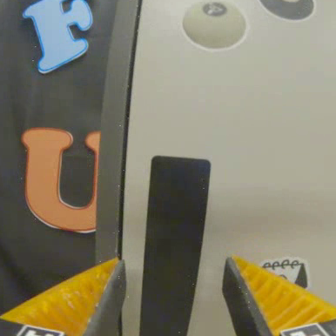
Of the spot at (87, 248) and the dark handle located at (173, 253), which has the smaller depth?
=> The dark handle located at (173, 253)
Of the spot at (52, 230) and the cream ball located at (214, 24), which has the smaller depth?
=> The cream ball located at (214, 24)
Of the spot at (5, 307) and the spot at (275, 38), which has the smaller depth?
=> The spot at (275, 38)
